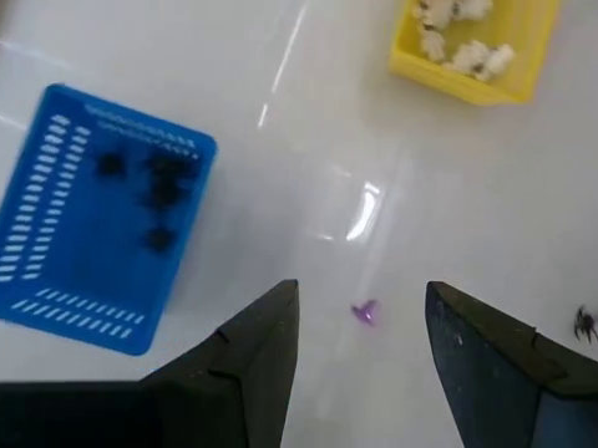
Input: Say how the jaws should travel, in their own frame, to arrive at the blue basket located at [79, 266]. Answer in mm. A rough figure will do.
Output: left by 200 mm, down by 76 mm, forward by 179 mm
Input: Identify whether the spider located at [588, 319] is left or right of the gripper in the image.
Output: right
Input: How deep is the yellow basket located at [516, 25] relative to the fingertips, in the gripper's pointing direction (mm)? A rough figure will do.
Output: 285 mm
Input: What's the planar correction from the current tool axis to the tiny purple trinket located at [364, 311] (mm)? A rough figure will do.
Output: right by 20 mm, down by 127 mm
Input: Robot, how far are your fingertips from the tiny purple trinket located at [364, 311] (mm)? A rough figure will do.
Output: 237 mm
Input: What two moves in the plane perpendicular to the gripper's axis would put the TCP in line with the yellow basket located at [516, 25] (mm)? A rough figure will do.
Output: right by 150 mm, up by 102 mm
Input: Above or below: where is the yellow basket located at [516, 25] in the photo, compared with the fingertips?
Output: above
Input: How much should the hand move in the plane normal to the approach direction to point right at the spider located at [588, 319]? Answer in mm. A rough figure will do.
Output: right by 229 mm, down by 148 mm
